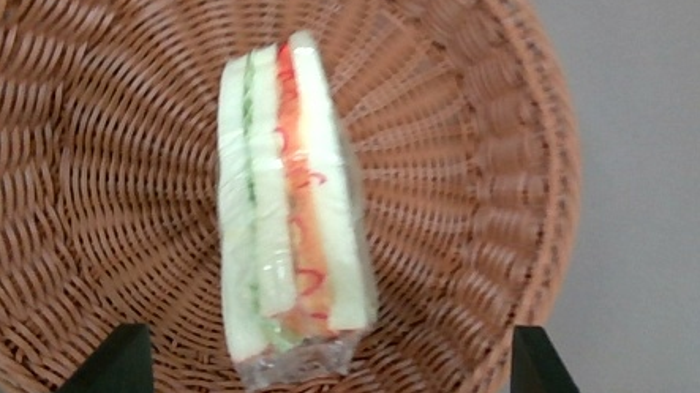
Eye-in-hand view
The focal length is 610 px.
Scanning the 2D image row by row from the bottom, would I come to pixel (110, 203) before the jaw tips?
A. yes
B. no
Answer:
B
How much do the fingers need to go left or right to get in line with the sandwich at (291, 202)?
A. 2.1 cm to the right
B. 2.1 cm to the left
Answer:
B
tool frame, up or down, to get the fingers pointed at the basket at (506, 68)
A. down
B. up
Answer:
B
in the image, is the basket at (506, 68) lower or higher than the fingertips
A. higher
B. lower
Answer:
A
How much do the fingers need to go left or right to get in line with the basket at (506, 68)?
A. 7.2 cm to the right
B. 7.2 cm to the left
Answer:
A
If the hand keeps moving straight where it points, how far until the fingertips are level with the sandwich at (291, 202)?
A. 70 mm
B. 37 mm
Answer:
A
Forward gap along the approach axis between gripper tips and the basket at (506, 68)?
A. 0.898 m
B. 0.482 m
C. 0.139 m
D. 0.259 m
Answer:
C
